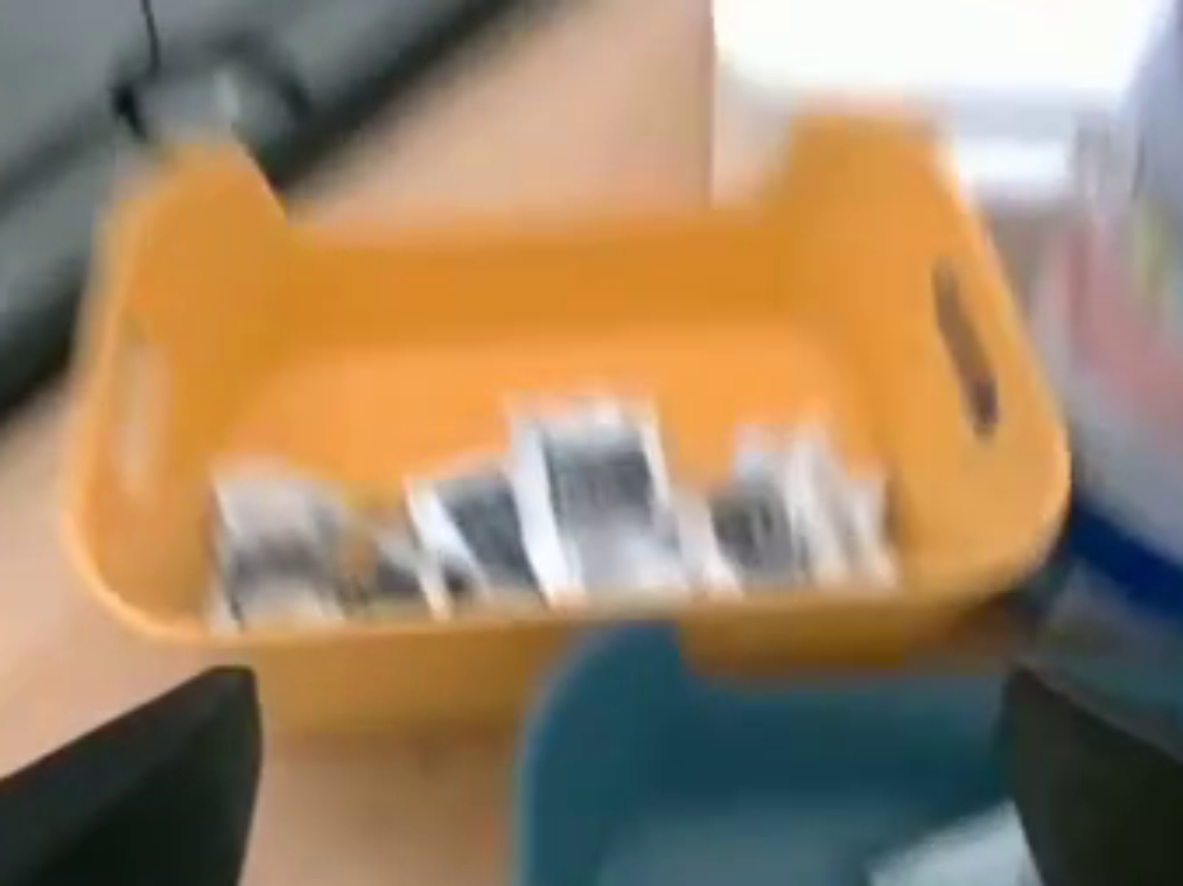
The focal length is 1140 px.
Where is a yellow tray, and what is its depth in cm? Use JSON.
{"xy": [337, 351], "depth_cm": 33.1}
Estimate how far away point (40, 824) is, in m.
0.073
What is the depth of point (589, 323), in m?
0.331
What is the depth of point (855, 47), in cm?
31.4
